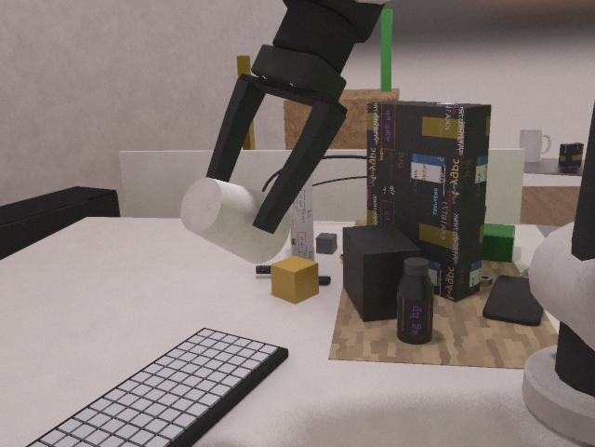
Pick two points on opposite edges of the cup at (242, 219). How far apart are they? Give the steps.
Physical span ≈ 9.3 cm
Opposite edges: (187, 192), (285, 241)
Span in the image = √((285 − 187)² + (241 − 192)²) = 110 px
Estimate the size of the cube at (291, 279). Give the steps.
Physical span ≈ 7.1 cm
Opposite edges: (271, 279), (318, 279)
Span in the image = 318 − 271 = 47 px
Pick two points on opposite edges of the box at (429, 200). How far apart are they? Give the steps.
Physical span ≈ 18.9 cm
Opposite edges: (367, 198), (484, 203)
Span in the image = √((484 − 367)² + (203 − 198)²) = 117 px
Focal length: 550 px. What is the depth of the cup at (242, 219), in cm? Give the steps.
Depth = focal length × physical span ÷ span in the image = 550 × 9.3 ÷ 110 = 46.5 cm
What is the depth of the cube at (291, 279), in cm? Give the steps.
Depth = focal length × physical span ÷ span in the image = 550 × 7.1 ÷ 47 = 83.1 cm
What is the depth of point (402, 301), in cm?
68.3
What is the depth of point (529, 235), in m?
1.090
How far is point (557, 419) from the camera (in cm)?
51.5
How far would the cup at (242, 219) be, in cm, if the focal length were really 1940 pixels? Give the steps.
Depth = focal length × physical span ÷ span in the image = 1940 × 9.3 ÷ 110 = 164.0 cm
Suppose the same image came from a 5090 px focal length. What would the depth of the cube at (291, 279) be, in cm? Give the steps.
Depth = focal length × physical span ÷ span in the image = 5090 × 7.1 ÷ 47 = 768.9 cm
